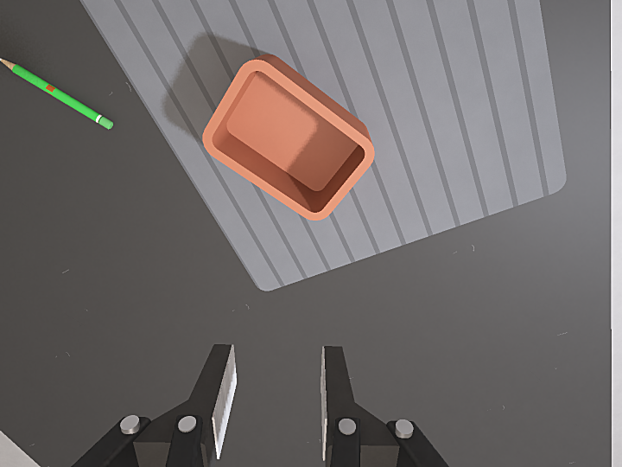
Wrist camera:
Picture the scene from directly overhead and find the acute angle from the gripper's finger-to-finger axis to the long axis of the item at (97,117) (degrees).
Roughly 33 deg

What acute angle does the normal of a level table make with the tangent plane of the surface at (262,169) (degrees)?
Roughly 0 deg

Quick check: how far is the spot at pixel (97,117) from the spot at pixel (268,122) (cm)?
Roughly 16.7 centimetres

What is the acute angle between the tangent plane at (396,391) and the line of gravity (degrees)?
Roughly 90 deg

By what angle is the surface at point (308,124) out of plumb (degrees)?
Roughly 90 deg

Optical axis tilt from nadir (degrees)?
Roughly 29 deg

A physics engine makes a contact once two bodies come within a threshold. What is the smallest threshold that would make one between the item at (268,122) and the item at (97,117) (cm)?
Roughly 10.7 centimetres

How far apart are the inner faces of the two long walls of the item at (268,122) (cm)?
Roughly 7.5 centimetres

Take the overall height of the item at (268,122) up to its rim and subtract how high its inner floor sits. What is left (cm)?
Roughly 5.2 centimetres

